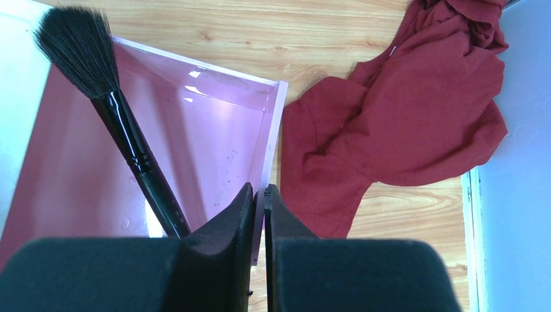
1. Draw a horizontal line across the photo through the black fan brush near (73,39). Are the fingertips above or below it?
Below
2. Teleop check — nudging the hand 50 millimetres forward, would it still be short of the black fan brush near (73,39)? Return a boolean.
False
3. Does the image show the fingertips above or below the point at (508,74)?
Below
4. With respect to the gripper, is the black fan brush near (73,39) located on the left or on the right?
left
